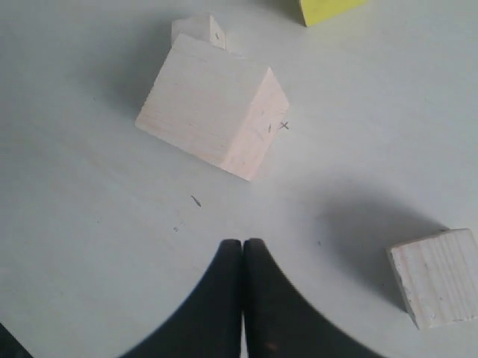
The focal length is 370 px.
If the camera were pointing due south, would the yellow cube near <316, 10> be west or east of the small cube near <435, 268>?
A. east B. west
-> A
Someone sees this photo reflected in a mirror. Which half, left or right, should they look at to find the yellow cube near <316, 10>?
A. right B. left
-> B
